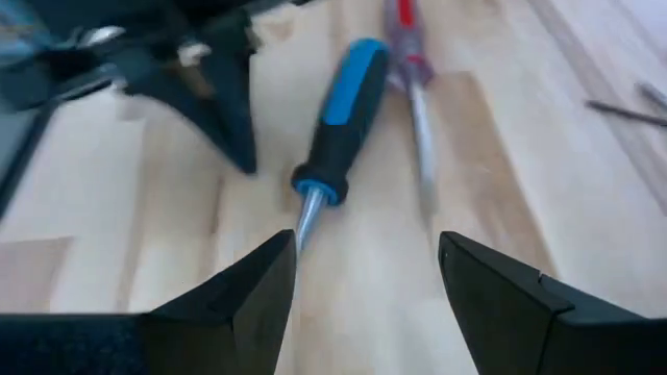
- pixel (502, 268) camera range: 7.8cm
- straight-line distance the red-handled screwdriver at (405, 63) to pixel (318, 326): 19.6cm
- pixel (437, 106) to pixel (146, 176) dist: 20.4cm
